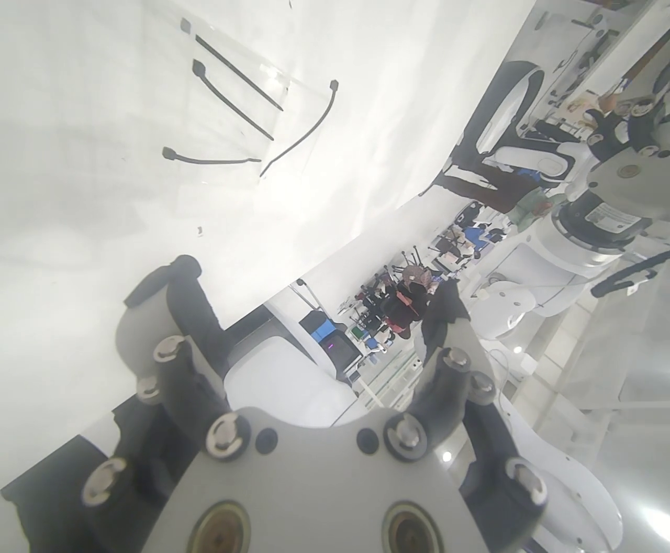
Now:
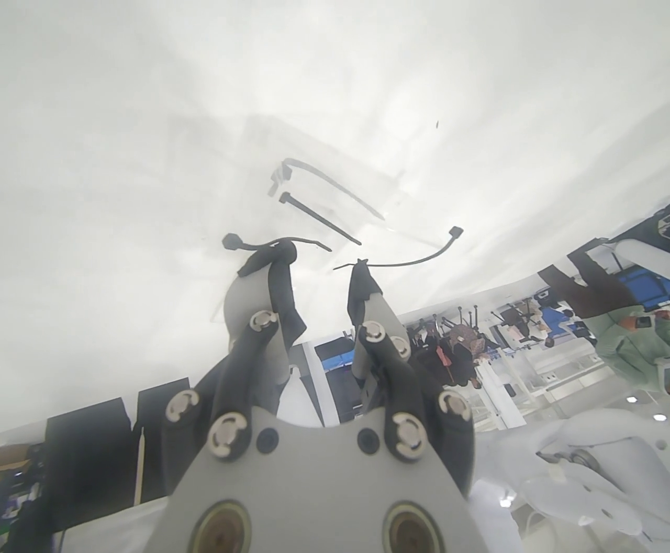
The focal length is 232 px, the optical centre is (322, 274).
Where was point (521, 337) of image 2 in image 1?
[456, 259]
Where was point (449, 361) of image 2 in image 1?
[409, 300]
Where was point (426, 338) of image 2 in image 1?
[385, 288]
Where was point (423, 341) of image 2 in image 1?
[384, 292]
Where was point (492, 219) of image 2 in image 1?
[377, 115]
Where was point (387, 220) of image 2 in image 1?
[291, 121]
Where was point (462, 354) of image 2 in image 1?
[417, 290]
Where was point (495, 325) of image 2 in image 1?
[435, 258]
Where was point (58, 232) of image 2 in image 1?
out of view
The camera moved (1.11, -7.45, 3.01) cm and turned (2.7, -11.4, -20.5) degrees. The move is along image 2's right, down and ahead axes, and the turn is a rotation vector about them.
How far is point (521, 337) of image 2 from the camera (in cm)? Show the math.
Same point in image 1: (456, 259)
Lens distortion: small
With the camera's turn undone = (456, 259) rotated by (-2.7, 11.4, 20.5) degrees = (520, 333)
Parallax in y = 333 - 337 = -4 px, too small to triangulate
Estimated depth ~ 489.6 cm
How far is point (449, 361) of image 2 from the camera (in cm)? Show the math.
Same point in image 1: (409, 300)
Lens distortion: small
With the camera's turn undone = (409, 300) rotated by (-2.7, 11.4, 20.5) degrees = (448, 355)
Parallax in y = 355 - 361 = -6 px, too small to triangulate
Estimated depth ~ 352.2 cm
